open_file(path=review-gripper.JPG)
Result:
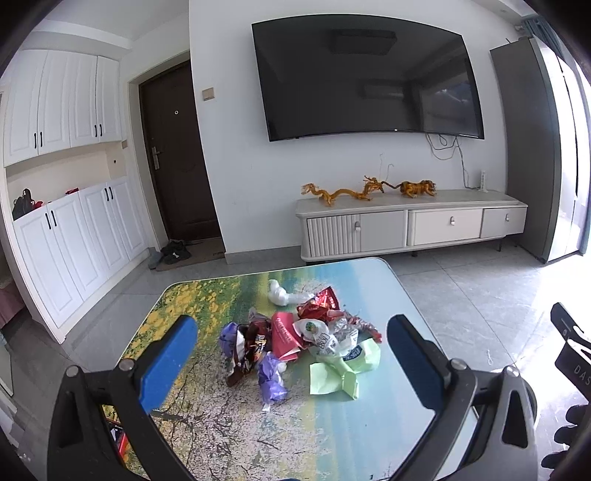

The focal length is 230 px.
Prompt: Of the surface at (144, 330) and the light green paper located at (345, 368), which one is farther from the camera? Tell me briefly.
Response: Probably the surface at (144, 330).

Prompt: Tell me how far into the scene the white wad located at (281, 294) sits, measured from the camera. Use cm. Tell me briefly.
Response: Approximately 42.4 cm.

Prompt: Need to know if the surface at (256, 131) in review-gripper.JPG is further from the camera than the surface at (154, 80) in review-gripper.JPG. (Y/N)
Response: N

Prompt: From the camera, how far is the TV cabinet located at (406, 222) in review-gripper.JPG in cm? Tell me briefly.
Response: Around 117.7 cm.

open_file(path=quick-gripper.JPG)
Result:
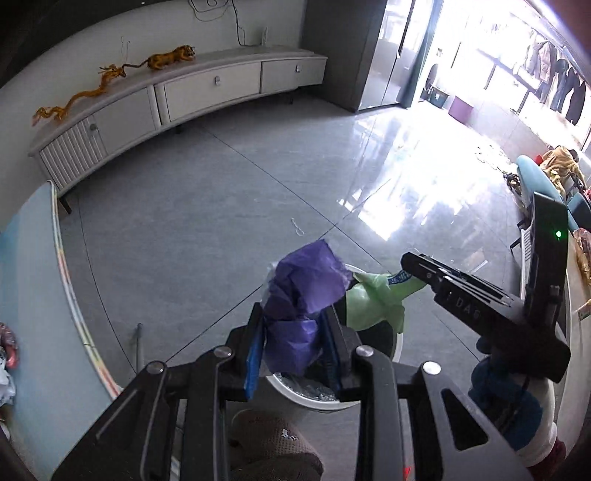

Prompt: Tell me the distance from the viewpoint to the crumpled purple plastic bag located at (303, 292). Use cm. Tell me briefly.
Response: It's about 10.5 cm away.

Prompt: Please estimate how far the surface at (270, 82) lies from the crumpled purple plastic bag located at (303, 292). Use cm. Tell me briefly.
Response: I'd say 141.1 cm.

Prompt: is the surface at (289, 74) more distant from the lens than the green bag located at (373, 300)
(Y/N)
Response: Y

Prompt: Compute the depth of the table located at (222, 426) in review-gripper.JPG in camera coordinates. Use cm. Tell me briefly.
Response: It's roughly 21.5 cm from the lens.

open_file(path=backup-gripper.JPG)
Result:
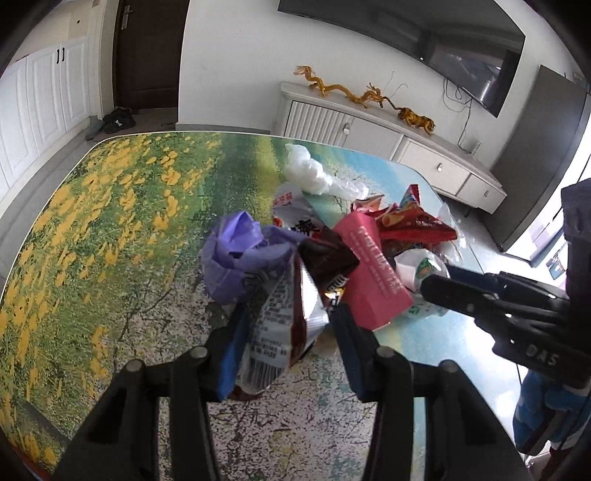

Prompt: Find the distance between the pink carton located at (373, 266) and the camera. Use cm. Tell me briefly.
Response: 12.8 cm or so.

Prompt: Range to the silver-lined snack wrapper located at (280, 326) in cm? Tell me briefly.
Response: Maybe 8.7 cm.

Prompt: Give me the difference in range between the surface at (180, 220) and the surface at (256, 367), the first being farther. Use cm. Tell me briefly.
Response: Estimated 8.7 cm.

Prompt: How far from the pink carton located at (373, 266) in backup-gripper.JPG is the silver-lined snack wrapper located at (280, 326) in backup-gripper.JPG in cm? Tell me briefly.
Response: About 7.0 cm.

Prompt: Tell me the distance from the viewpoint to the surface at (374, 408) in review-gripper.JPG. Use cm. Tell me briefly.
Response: Approximately 21.5 cm.

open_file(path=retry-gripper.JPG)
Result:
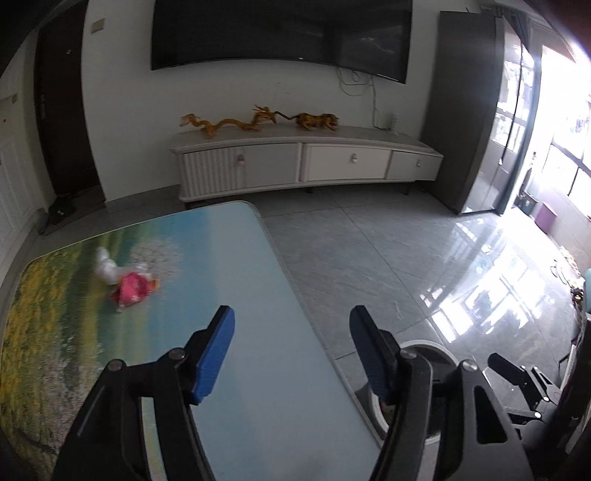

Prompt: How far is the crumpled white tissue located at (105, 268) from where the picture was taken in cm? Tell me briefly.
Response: Its depth is about 23.0 cm.

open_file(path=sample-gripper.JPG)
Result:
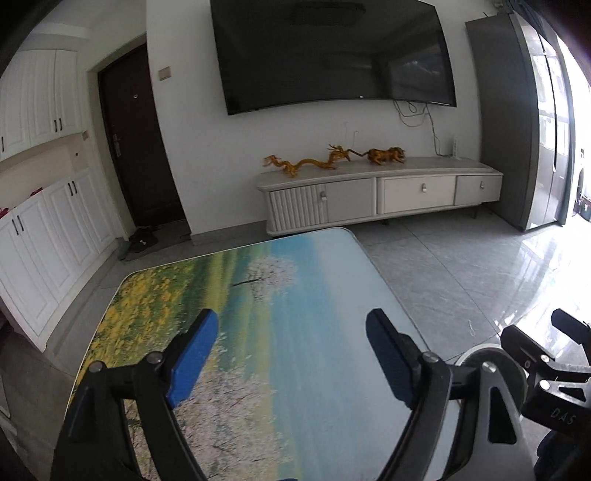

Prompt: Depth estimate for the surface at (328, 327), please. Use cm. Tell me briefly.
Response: Maybe 29.1 cm.

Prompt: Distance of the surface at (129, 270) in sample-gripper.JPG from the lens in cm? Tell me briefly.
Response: It's about 144.7 cm away.

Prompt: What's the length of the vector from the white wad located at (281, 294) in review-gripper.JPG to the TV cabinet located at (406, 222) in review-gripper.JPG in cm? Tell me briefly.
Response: The distance is about 103.9 cm.

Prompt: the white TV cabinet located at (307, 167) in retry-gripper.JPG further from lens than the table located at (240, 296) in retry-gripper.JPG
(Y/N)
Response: Y

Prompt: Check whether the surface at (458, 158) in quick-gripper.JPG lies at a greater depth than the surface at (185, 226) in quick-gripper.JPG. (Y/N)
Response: Y

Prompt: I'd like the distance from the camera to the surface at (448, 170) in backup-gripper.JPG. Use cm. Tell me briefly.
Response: Around 108.2 cm.

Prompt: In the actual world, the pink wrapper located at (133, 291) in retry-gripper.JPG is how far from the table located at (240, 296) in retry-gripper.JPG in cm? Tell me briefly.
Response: Just about 13.6 cm.

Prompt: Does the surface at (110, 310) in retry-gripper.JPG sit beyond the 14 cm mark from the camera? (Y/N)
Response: Y

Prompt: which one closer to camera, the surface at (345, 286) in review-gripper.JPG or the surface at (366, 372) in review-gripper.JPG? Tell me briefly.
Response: I'd say the surface at (366, 372) in review-gripper.JPG.

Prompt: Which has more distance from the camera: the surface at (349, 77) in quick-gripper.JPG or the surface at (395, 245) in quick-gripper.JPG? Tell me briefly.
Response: The surface at (349, 77) in quick-gripper.JPG, I'd say.

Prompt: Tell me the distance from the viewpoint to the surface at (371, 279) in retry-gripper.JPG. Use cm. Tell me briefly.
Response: I'd say 91.0 cm.

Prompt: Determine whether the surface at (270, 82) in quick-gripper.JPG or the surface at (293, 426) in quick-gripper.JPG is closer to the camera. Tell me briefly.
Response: The surface at (293, 426) in quick-gripper.JPG is closer.

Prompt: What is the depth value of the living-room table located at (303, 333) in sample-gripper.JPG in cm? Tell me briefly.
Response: Maybe 28.9 cm.

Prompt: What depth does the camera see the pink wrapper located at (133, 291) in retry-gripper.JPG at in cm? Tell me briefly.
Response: Estimated at 22.1 cm.

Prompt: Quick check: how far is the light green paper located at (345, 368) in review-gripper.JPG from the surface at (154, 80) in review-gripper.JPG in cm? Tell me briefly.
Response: Looks like 281.7 cm.

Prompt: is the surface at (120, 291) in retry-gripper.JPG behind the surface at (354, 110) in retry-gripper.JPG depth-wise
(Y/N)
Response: N

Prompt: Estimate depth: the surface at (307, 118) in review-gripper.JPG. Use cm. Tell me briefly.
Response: Its depth is about 117.1 cm.

